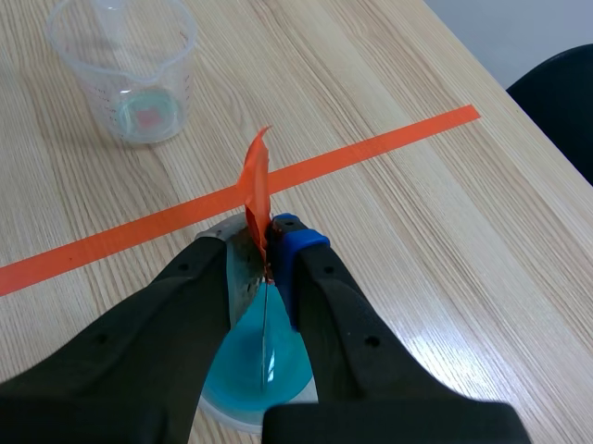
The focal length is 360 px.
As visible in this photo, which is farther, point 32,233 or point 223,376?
point 32,233

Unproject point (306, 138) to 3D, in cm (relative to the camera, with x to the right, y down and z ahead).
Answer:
(0.4, -7.8, 34.3)

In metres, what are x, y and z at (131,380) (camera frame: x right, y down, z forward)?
(-0.030, 0.028, 0.063)

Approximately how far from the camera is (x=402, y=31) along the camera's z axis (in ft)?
1.459

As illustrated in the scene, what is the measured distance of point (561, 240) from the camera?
35.1 centimetres

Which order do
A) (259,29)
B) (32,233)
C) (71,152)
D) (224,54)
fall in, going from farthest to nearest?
1. (259,29)
2. (224,54)
3. (71,152)
4. (32,233)

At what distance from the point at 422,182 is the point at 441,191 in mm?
20

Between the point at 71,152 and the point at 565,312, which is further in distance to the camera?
the point at 565,312

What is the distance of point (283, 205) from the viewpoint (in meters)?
0.307

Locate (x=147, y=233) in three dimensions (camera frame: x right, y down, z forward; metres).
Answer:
(-0.117, 0.010, 0.273)

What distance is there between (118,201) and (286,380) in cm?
18.4

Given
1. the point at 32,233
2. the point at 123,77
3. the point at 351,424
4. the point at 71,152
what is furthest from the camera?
the point at 71,152

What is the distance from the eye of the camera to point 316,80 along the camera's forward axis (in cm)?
37.9

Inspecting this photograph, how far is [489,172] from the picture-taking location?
37.1 centimetres

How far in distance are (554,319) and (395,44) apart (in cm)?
33.8

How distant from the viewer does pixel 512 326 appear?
0.987 ft

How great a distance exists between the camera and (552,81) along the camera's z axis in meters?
0.427

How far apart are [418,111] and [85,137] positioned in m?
0.322

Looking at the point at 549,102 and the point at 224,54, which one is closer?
the point at 224,54

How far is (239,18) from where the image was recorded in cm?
39.9

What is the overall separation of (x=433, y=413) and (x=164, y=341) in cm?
5.3

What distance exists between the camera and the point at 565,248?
13.68 inches

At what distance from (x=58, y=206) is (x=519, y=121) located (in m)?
0.468
